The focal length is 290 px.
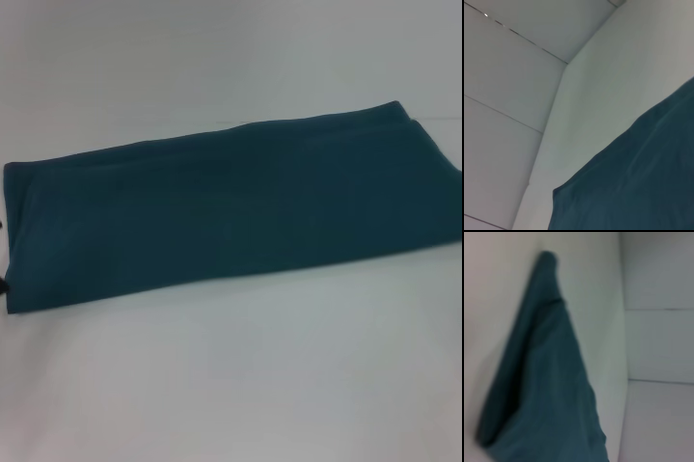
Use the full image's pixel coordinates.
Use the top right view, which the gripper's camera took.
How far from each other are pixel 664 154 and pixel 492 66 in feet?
2.921

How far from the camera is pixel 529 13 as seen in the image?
1.181 metres

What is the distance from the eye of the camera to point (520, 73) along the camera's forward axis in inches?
47.98

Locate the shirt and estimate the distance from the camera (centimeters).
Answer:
(651, 176), 44.7 centimeters

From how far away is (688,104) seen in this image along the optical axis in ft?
1.488

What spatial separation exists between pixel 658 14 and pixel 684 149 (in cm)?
42.9

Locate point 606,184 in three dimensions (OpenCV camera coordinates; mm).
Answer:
(51, 130, 548)

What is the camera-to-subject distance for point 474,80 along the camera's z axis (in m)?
1.094

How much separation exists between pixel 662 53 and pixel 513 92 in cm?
70.7

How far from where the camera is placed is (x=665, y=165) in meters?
0.432

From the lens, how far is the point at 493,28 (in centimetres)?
121.8

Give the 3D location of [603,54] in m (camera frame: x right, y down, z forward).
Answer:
(0.081, -0.202, 0.964)

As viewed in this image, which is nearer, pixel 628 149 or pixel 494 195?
pixel 628 149

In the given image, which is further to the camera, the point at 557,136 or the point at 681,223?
the point at 557,136

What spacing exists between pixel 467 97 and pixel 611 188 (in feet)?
2.391

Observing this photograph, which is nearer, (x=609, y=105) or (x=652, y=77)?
(x=652, y=77)

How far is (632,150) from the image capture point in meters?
0.526

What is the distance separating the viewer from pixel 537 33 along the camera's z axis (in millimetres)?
1256
